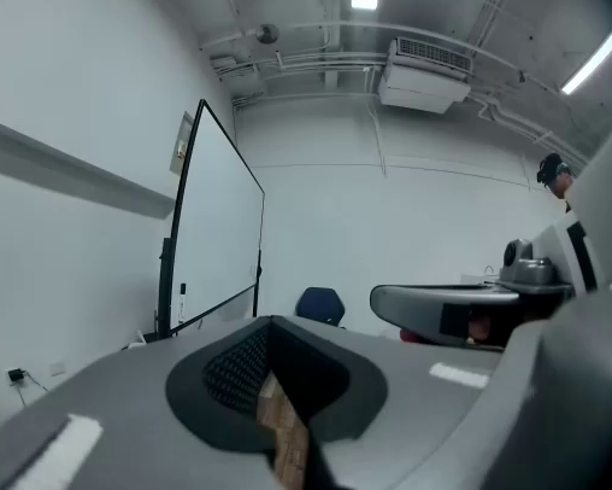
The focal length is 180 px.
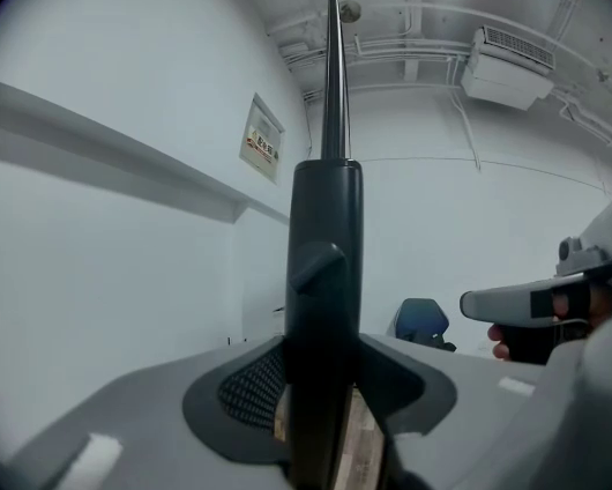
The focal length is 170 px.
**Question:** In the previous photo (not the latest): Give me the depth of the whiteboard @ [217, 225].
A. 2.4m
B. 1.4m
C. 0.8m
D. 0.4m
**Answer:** C

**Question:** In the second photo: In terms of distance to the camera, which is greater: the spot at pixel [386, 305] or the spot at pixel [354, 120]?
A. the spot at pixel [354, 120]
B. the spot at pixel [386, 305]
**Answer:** A

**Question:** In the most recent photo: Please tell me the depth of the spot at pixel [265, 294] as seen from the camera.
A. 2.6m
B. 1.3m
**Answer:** B

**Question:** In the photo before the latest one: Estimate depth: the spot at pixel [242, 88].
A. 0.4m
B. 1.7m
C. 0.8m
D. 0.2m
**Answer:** B

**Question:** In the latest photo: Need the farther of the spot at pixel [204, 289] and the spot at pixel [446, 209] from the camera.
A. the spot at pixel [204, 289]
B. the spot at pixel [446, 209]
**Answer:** B

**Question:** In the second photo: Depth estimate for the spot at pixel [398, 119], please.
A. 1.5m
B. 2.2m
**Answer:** A

